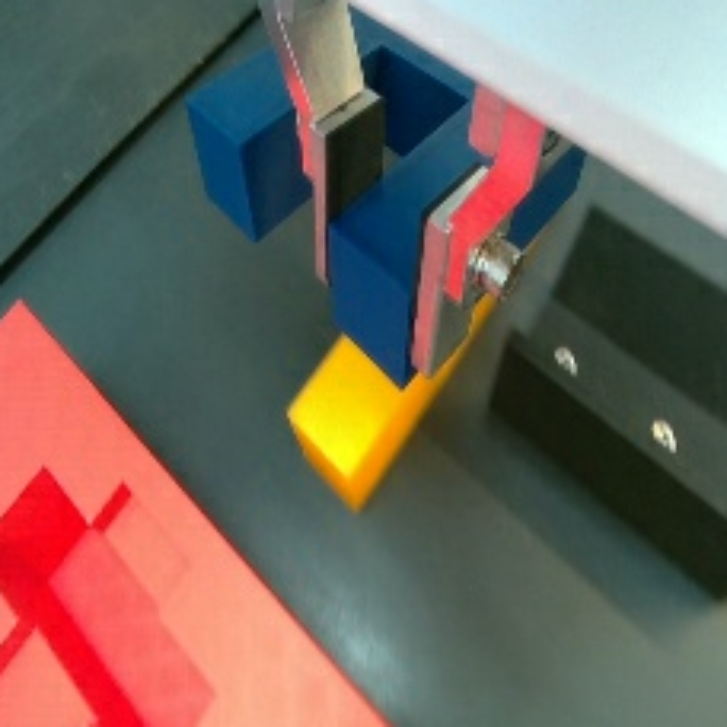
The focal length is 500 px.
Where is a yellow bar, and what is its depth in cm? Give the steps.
Position in the image: (352, 422)
Opposite edges: (335, 346), (425, 406)
Apparent size = √((425 − 335)² + (406 − 346)²) = 108 px
True size ≈ 5.1 cm
Distance from the camera = focal length × true size / apparent size = 500 × 5.1 / 108 = 23.6 cm
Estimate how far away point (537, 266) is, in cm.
28.1
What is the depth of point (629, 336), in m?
0.248
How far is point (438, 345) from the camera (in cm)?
13.1
